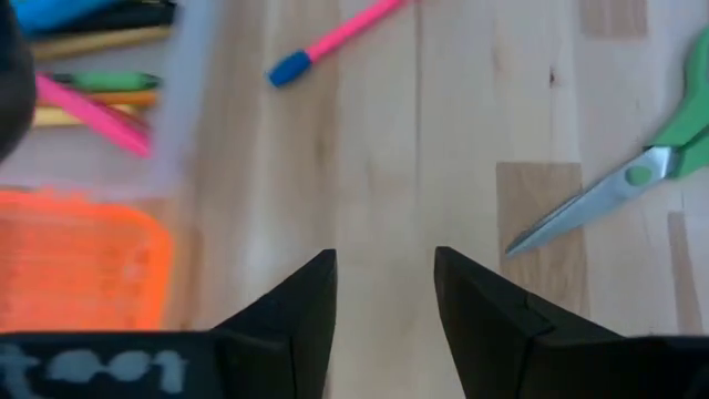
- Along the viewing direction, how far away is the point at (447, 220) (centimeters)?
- 19.2 cm
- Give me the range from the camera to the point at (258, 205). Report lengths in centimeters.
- 19.6 cm
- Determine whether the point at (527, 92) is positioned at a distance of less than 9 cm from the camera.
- no
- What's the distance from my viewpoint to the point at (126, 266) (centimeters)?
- 18.9 cm
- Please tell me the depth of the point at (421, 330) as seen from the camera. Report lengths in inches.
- 7.3 in
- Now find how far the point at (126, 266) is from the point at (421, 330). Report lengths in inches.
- 6.2 in
